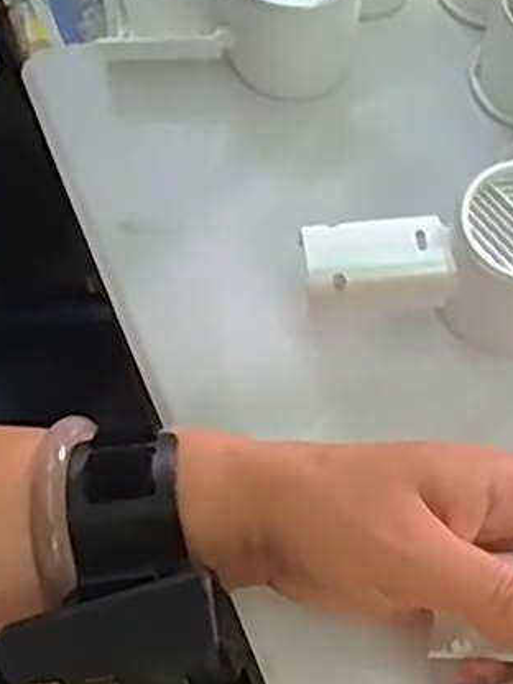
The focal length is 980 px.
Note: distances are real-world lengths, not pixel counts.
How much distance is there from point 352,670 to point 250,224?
0.604 feet

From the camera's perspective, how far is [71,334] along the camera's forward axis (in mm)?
819

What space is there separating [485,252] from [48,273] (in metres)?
0.49

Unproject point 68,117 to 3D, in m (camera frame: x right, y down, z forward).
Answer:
(-0.083, -0.100, 0.445)

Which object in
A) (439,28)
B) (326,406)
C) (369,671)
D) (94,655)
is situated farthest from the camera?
(439,28)

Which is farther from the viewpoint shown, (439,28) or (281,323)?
(439,28)

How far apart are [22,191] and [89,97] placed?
27.5 centimetres

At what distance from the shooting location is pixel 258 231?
1.359ft

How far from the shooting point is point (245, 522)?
1.022 feet

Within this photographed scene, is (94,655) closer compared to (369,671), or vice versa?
(94,655)

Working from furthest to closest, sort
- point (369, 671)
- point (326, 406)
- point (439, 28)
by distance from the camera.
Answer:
1. point (439, 28)
2. point (326, 406)
3. point (369, 671)

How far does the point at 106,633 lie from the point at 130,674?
0.01 m

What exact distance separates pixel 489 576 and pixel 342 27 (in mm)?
261

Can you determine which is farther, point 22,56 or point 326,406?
point 22,56

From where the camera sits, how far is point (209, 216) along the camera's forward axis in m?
0.42

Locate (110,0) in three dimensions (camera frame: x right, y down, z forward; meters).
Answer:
(-0.066, -0.154, 0.453)

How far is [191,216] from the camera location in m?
0.42

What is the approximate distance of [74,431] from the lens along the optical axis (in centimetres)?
34.2

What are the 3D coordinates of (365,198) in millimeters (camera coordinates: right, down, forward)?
(47, -62, 424)

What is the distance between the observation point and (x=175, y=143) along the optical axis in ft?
1.45

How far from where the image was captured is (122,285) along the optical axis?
0.40 meters

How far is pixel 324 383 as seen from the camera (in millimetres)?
390

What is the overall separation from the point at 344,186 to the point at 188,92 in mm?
88
